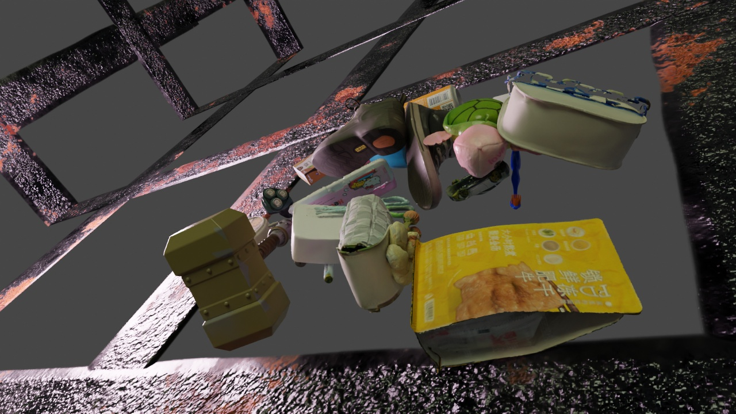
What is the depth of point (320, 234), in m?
0.851
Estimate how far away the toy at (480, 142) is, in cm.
84.5
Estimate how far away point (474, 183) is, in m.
0.830
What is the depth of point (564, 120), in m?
0.720
